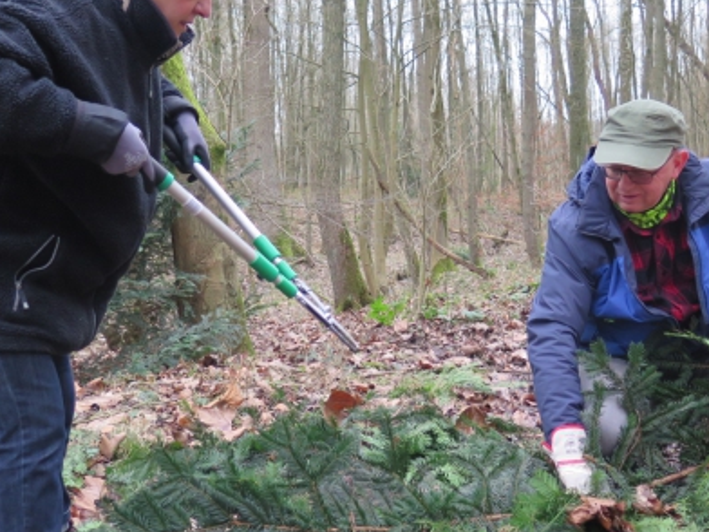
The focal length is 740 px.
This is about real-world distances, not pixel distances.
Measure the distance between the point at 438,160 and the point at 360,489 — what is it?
23.7 feet

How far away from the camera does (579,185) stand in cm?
292

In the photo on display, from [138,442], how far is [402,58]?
23.2 ft

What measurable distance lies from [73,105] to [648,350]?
7.28ft

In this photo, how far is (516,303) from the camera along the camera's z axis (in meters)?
7.97

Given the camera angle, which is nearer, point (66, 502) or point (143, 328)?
point (66, 502)

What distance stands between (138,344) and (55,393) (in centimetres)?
397

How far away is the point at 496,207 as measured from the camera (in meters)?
22.3

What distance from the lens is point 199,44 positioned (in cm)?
940

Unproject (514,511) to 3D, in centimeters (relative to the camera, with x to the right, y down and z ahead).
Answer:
(48, 73, 220)

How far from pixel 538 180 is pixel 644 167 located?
736 inches

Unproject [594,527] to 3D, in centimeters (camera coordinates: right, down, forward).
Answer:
(68, 74, 208)

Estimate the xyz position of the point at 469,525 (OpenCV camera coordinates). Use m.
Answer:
(0.34, 0.78, 2.20)

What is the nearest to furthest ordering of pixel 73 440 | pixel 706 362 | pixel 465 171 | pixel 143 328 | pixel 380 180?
pixel 706 362, pixel 73 440, pixel 143 328, pixel 380 180, pixel 465 171

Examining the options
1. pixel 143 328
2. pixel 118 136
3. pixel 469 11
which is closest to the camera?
pixel 118 136

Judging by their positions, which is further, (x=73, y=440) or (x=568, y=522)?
(x=73, y=440)

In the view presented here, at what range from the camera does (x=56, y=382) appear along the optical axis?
1.97m

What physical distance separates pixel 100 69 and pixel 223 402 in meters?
2.21

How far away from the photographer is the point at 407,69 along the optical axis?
407 inches

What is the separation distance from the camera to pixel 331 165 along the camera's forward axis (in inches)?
375

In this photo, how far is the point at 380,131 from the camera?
30.2 ft

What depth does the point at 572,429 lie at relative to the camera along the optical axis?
7.85 feet

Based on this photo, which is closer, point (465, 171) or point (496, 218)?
point (465, 171)
